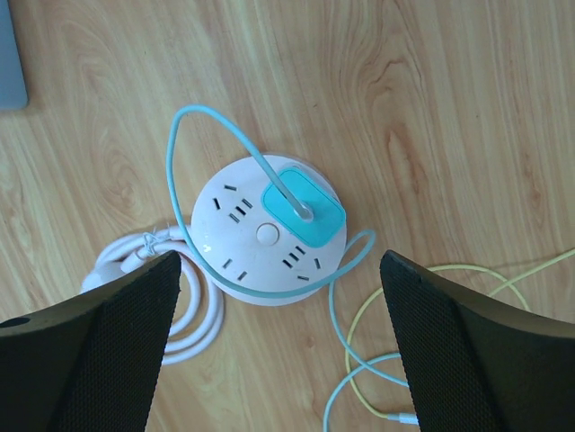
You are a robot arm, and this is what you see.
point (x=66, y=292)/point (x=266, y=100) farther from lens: Point (x=66, y=292)
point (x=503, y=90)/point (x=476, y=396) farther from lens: Point (x=503, y=90)
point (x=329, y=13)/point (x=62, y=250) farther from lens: Point (x=62, y=250)
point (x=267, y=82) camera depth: 9.0 inches
